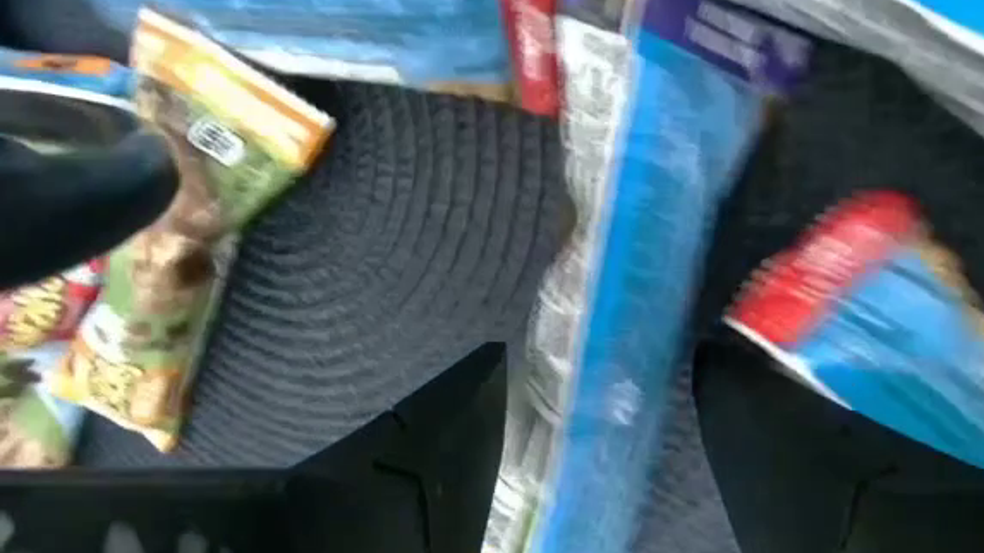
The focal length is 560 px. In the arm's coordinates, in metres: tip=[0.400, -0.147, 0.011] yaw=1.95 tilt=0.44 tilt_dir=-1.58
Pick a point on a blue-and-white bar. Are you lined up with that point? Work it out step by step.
Blue-and-white bar: at (619, 284)
Where the gripper would land: (605, 369)
Error right in the image ≈ 0.005 m
Error up in the image ≈ 0.020 m
Image right, in the arm's axes = (cos(yaw), sin(yaw)) = (cos(1.95), sin(1.95)) = (-0.370, 0.929)
Image up, in the arm's axes = (-sin(yaw), cos(yaw)) = (-0.929, -0.370)
Move = error right × image right + error up × image up = 0.005 × (-0.370, 0.929) + 0.020 × (-0.929, -0.370) = (-0.020, -0.003) m
Goal = tip + move = (0.400, -0.147) + (-0.020, -0.003) = (0.380, -0.150) m
Distance to move = √((-0.020)² + (-0.003)²) = 0.02022 m
Lined up (within 0.02 m)? 0.02022 ≥ 0.02, so no
